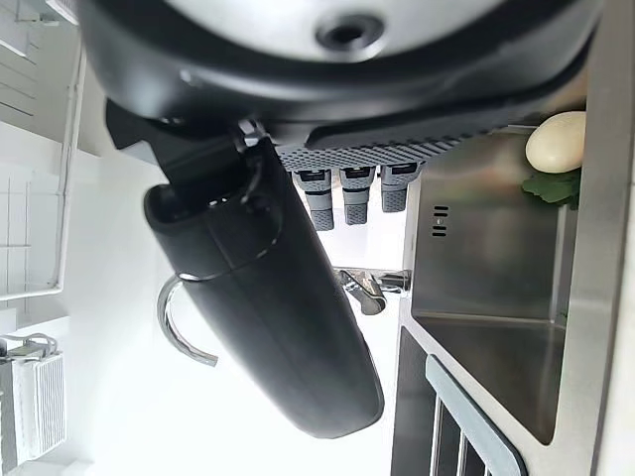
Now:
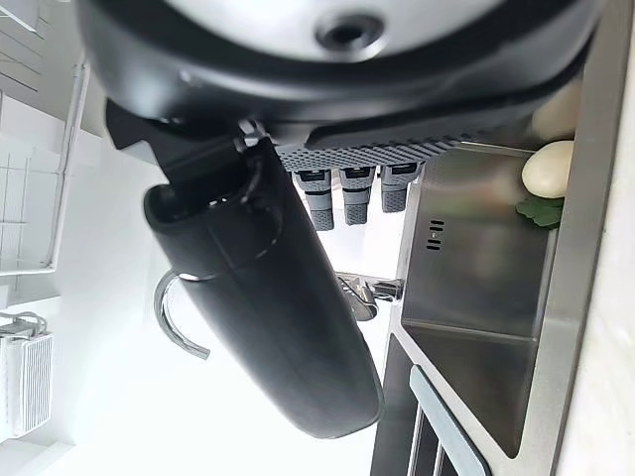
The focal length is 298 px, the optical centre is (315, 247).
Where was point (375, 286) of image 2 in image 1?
[382, 278]
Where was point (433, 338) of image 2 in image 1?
[445, 327]
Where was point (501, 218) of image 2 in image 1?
[507, 199]
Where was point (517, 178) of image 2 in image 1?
[520, 157]
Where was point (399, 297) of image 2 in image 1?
[407, 288]
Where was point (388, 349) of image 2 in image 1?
[400, 341]
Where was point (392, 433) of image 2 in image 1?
[410, 426]
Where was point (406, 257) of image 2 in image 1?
[412, 245]
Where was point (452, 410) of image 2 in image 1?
[474, 399]
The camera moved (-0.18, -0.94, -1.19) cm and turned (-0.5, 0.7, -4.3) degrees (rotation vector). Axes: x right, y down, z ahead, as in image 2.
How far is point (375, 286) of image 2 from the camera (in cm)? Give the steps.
Match in image 1: (382, 278)
Lens distortion: small
Without the rotation = (382, 278) rotated by (0.5, -0.7, 4.3) degrees = (376, 280)
Disparity in y = 280 − 286 = -6 px, too small to triangulate
Estimated depth ≈ 46.8 cm
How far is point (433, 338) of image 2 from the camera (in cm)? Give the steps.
Match in image 1: (445, 327)
Lens distortion: small
Without the rotation = (445, 327) rotated by (0.5, -0.7, 4.3) degrees = (434, 333)
Disparity in y = 333 − 338 = -5 px, too small to triangulate
Estimated depth ≈ 42.0 cm
